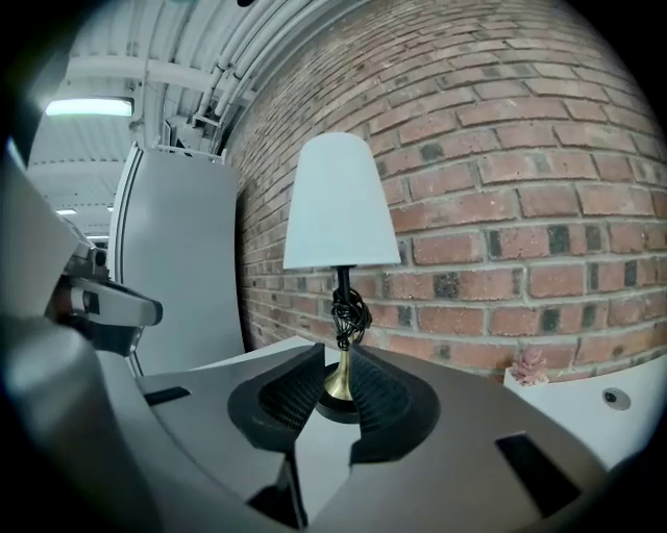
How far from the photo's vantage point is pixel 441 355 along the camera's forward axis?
22.4 centimetres

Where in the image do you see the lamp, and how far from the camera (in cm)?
(338, 202), 15.6 cm

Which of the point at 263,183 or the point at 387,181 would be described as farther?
the point at 263,183

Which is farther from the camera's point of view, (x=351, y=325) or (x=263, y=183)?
(x=263, y=183)

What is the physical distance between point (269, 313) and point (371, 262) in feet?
1.90

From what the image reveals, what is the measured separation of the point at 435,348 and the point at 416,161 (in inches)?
13.25

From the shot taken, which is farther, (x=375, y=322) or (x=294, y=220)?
(x=375, y=322)

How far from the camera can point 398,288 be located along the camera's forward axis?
275mm

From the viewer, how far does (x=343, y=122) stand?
0.33 meters

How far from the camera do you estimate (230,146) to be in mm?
1212

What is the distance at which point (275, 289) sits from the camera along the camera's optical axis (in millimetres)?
557

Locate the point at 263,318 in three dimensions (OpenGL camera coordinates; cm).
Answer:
(-32.3, -22.4, -64.3)

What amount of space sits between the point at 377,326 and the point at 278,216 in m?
0.47

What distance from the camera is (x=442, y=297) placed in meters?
0.23

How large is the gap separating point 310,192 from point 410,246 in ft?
0.62

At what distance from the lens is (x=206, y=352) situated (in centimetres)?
53.4

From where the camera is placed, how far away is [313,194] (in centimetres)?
16.4

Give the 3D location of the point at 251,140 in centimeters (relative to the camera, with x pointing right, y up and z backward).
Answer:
(-54.6, 82.8, -78.3)
